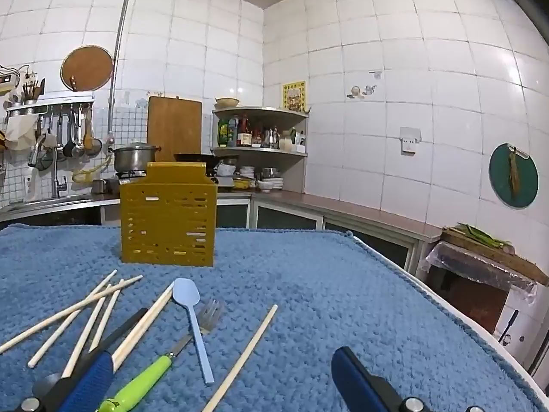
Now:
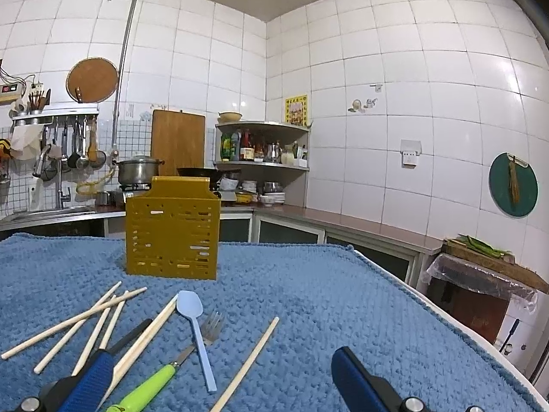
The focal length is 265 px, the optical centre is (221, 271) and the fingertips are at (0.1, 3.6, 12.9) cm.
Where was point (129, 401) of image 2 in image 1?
[124, 394]
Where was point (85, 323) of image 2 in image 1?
[79, 313]
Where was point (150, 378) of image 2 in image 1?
[145, 370]
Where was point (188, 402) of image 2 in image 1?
[185, 395]
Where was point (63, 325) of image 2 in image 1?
[57, 317]
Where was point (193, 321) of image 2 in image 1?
[189, 310]
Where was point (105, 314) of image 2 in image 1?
[100, 304]
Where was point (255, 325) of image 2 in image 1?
[253, 313]
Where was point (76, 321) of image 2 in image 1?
[70, 312]
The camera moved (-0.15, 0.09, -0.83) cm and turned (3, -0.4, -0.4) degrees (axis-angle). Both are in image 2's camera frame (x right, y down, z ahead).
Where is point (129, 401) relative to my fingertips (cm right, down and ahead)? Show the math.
Same point in image 1: (124, 394)
Lens distortion: too large to triangulate
Depth by eye ≈ 16.9 cm
Right of the camera ≈ -6.7 cm
Down from the camera ≈ 9.5 cm
From the fingertips = (right, down, depth) - fingertips = (-6.7, 9.5, 16.9) - (0.1, 3.6, 12.9) = (-6.8, 5.9, 4.0) cm
Between the fingers? no
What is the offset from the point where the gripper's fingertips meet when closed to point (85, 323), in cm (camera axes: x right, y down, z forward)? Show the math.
Same point in image 1: (79, 313)
Lens distortion: too large to triangulate
Depth by eye ≈ 27.3 cm
Right of the camera ≈ -15.7 cm
Down from the camera ≈ 6.0 cm
From the fingertips = (right, down, depth) - fingertips = (-15.7, 6.0, 27.3) - (0.1, 3.6, 12.9) = (-15.8, 2.4, 14.4) cm
Between the fingers? no
